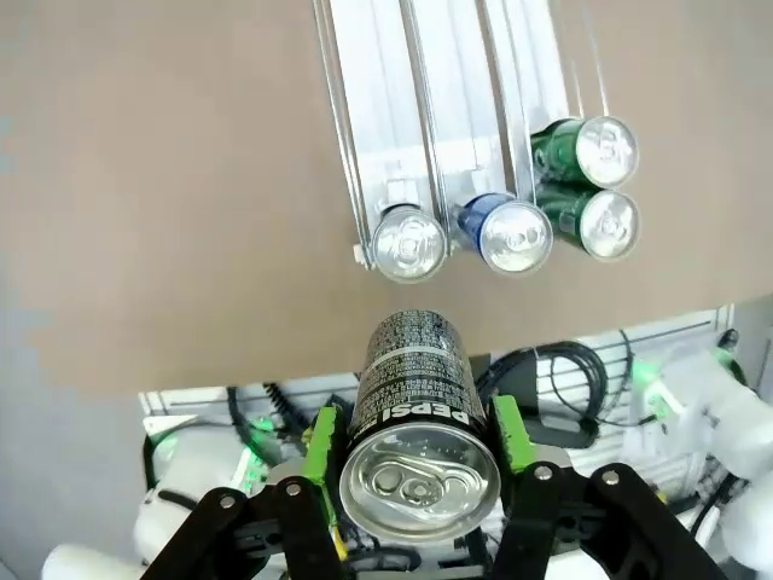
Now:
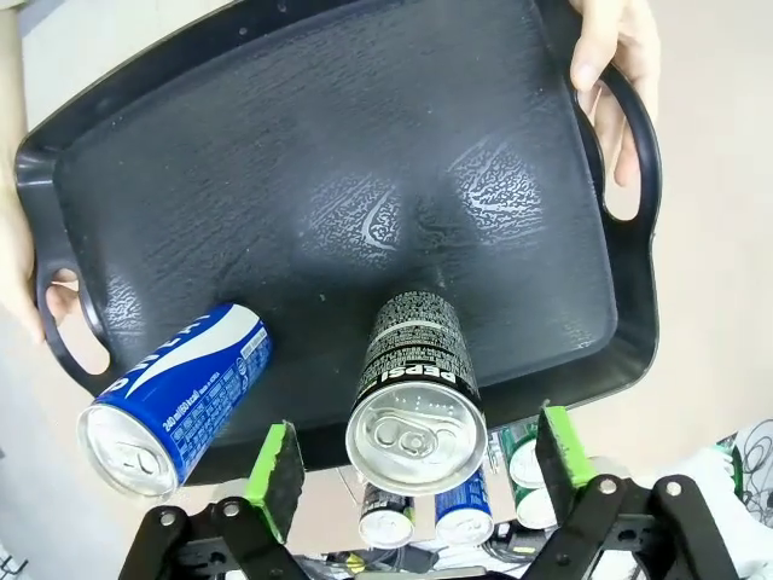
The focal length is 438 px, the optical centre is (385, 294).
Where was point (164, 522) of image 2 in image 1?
on the gripper
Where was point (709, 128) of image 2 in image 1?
out of view
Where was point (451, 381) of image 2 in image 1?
moved
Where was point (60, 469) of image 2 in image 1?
out of view
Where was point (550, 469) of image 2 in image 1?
on the gripper
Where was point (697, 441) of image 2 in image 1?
[718, 292]
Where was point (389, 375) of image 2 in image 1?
moved
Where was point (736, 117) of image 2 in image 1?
out of view
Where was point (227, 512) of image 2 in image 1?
on the gripper
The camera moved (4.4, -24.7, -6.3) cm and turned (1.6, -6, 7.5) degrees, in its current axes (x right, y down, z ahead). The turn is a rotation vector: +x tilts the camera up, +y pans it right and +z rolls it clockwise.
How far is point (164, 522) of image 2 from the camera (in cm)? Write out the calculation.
Same point in image 1: it moves with the camera, so can't triangulate
Depth by eye ≈ 8.7 cm
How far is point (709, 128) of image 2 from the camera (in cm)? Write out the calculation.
Same point in image 1: out of view, so can't triangulate
Depth by eye ≈ 36.0 cm
